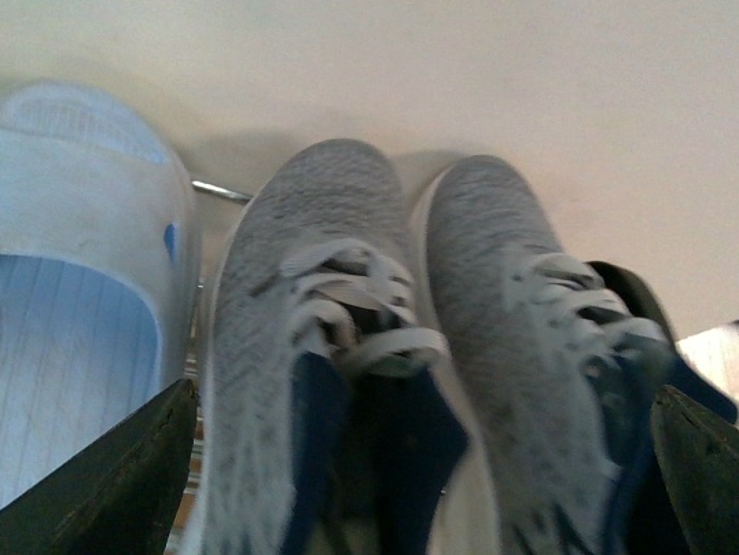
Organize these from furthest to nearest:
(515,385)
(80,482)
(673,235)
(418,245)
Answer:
(673,235)
(418,245)
(515,385)
(80,482)

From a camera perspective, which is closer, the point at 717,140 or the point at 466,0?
the point at 466,0

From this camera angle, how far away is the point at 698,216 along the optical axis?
375mm

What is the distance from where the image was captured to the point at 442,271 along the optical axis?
10.60 inches

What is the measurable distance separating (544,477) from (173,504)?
0.15 m

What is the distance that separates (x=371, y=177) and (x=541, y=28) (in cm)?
10.4

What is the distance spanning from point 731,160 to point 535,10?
0.584 ft

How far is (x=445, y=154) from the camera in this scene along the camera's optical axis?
31.1 centimetres

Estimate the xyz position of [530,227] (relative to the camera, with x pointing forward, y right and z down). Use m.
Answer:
(0.261, 0.078, -0.024)

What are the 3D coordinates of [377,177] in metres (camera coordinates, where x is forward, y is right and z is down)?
(0.265, 0.004, -0.048)

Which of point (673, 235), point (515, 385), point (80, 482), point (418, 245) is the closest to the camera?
point (80, 482)

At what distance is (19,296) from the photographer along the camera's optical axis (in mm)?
245

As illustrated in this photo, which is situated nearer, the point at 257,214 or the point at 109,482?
the point at 109,482

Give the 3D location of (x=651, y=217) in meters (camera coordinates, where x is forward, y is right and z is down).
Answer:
(0.374, 0.196, -0.041)

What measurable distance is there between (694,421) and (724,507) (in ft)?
0.04

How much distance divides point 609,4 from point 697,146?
0.12m

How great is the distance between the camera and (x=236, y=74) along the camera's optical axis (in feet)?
0.85

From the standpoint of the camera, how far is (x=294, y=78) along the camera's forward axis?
0.27 metres

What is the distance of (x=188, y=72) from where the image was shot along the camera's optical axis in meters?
0.25

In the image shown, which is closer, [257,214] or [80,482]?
[80,482]

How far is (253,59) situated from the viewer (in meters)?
0.26

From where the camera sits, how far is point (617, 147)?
0.31m
